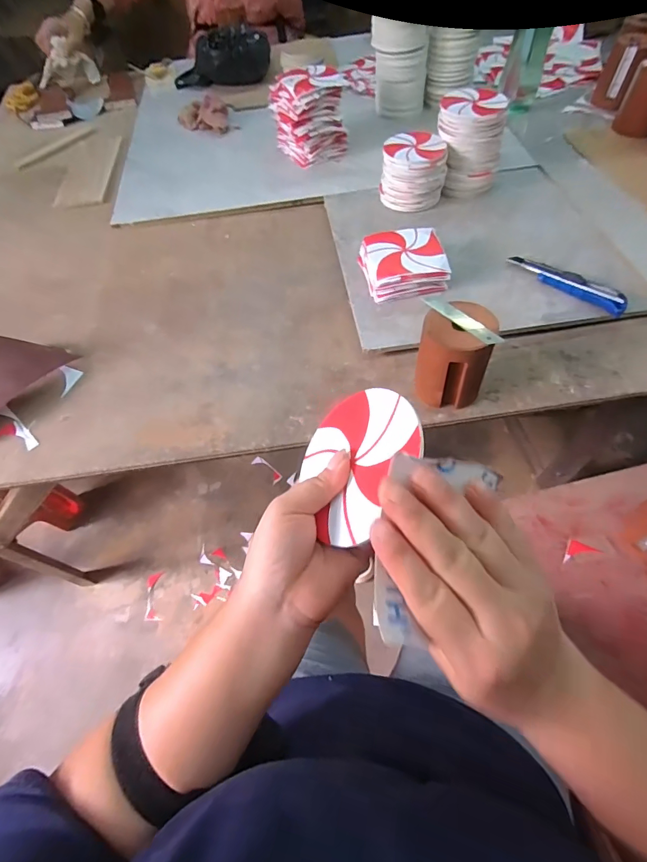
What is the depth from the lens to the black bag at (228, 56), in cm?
101.1
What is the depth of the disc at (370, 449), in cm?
26.5
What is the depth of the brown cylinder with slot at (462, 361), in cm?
47.9
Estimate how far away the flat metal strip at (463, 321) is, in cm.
44.8
